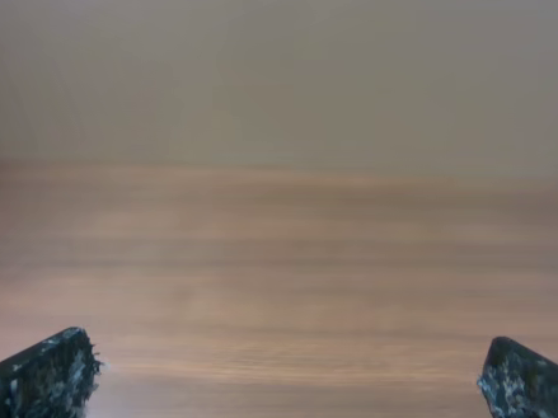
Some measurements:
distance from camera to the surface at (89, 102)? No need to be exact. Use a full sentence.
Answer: The surface at (89, 102) appears at a camera distance of 59 centimeters.
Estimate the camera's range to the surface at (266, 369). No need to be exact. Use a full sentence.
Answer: Measured from the camera, the surface at (266, 369) is 30 centimeters away.
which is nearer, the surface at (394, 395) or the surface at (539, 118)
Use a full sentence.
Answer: Out of the surface at (394, 395) and the surface at (539, 118), closest to the camera is the surface at (394, 395).
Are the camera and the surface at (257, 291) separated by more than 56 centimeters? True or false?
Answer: False
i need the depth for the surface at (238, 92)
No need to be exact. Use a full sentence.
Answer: Seen from the camera, the surface at (238, 92) lies at a depth of 57 centimeters.
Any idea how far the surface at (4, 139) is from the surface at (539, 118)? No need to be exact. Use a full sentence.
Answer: The Euclidean distance from the surface at (4, 139) to the surface at (539, 118) measures 78 centimeters.
